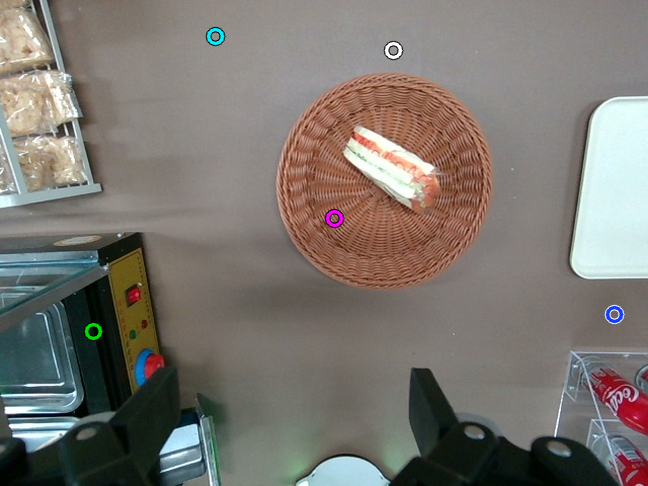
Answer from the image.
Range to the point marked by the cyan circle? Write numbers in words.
twenty-two inches
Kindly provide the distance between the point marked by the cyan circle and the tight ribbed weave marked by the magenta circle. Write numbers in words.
twelve inches
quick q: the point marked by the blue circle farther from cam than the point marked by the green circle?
yep
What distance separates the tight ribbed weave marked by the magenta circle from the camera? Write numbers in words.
twenty-three inches
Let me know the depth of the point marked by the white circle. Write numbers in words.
twenty-one inches
